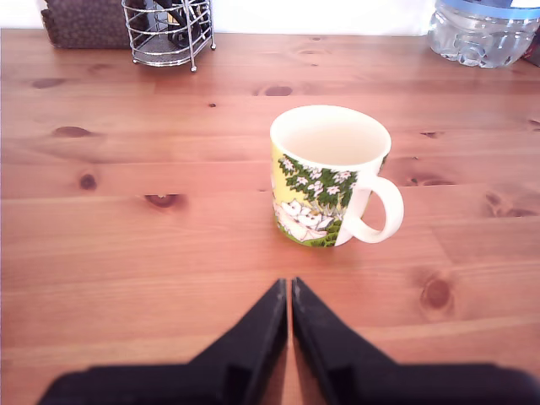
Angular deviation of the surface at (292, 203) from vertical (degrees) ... 4
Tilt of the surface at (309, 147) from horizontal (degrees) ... 74
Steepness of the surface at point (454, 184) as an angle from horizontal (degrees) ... 0
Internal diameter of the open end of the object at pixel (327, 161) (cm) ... 9
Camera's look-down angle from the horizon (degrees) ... 42
